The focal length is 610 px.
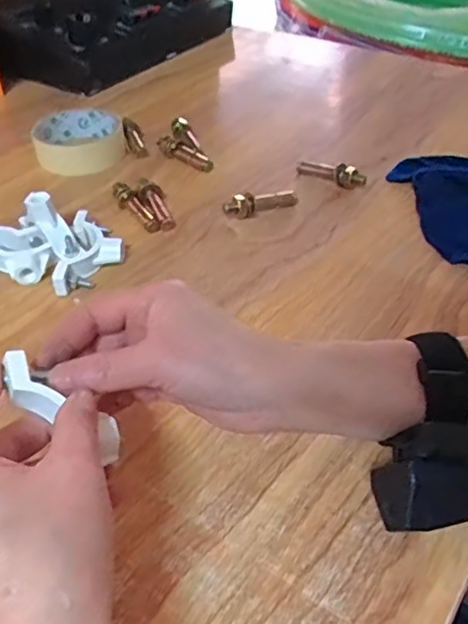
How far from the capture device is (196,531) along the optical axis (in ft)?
0.981

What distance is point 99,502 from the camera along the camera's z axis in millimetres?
219

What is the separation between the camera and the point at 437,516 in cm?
26.8

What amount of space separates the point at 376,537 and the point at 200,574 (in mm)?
86

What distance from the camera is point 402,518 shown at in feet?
0.884

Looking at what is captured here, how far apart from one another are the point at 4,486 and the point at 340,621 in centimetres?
15.7

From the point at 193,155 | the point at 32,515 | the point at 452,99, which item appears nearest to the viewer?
the point at 32,515

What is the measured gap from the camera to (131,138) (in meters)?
0.604

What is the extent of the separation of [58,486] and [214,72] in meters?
0.746

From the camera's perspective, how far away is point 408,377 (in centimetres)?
28.9

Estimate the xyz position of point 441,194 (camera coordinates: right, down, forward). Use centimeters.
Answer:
(17.0, -9.6, 49.5)

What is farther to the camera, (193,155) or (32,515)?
(193,155)

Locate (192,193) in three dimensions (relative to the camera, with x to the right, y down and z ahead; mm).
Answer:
(-38, -107, 545)

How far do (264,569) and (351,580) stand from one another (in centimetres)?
4.0

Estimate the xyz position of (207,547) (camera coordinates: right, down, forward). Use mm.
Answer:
(-13, 114, 293)

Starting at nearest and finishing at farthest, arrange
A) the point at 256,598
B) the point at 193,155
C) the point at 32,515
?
the point at 32,515 < the point at 256,598 < the point at 193,155

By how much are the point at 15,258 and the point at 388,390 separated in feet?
0.980

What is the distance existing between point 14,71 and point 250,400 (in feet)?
2.168

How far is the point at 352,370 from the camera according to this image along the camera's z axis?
0.291 meters

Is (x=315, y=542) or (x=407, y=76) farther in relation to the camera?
(x=407, y=76)

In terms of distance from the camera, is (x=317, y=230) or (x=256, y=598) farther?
(x=317, y=230)

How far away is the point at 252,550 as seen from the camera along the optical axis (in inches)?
11.43

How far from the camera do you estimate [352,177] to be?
0.539 m
